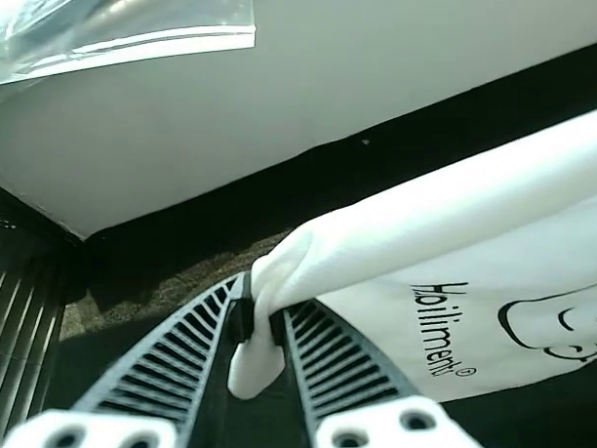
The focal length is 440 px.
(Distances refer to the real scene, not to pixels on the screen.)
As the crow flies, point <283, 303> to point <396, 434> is 5 cm.
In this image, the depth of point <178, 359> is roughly 10 cm.
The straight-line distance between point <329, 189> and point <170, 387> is 55 cm.
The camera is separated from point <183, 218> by 70 cm.
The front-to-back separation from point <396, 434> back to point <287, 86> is 43 cm.
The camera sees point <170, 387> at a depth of 9 cm.
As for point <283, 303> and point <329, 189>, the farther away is point <329, 189>.
